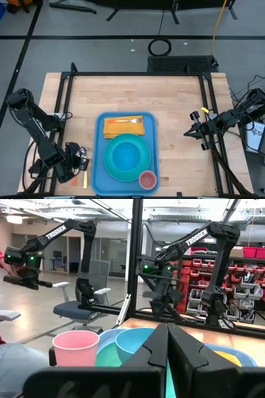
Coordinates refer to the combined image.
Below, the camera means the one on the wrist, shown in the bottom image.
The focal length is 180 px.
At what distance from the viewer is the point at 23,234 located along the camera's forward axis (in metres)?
5.114

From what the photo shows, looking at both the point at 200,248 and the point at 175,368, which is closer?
the point at 175,368

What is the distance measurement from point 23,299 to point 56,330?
1.911 m

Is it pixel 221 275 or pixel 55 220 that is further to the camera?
pixel 55 220

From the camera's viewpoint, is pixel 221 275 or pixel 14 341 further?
pixel 14 341

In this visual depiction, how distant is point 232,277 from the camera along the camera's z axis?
1982 mm

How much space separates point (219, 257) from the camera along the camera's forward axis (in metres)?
0.671

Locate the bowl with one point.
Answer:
[133, 344]

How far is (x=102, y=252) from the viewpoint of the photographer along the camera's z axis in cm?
499.5

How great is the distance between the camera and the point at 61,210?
15.873ft

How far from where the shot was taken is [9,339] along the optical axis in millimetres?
2226

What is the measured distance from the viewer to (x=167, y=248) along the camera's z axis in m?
0.618

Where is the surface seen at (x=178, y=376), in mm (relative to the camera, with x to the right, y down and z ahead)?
(20, 34, 78)

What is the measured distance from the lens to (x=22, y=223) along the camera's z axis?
16.651ft

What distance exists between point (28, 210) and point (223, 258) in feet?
17.857

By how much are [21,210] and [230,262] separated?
516.9 cm

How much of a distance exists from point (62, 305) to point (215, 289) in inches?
71.16

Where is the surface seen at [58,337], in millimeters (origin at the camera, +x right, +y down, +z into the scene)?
(-138, 73, 349)
